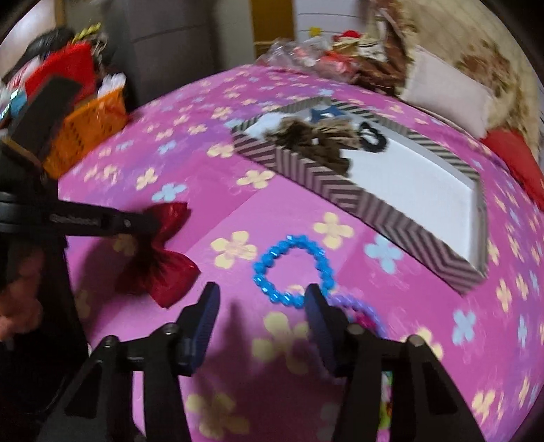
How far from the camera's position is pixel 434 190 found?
231 mm

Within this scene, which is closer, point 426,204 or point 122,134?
point 426,204

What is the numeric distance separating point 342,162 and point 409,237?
113 mm

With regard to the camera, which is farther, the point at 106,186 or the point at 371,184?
the point at 106,186

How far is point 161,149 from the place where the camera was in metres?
0.32

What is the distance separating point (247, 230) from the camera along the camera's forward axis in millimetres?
196

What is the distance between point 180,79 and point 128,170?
45.87 inches

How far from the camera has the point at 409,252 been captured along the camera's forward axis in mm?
170

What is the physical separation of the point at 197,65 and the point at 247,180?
136.7cm

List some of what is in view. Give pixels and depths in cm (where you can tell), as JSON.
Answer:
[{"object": "chevron-striped box", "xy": [342, 189], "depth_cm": 19.0}, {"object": "blue bead bracelet", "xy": [293, 269]}, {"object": "black scrunchie", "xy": [372, 137], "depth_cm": 31.7}]

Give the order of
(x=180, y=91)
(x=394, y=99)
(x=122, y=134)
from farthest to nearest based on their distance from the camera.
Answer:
(x=180, y=91), (x=394, y=99), (x=122, y=134)

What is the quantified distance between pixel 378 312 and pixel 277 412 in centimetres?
10.3

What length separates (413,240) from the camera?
0.16m

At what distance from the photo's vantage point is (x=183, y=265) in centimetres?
16.1

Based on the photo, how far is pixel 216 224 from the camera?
20.3 centimetres

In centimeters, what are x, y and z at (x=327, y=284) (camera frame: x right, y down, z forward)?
(4.2, 4.7, 15.4)

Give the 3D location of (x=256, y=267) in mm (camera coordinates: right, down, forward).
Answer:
(-12, 37, 164)

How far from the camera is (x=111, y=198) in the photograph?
243 mm
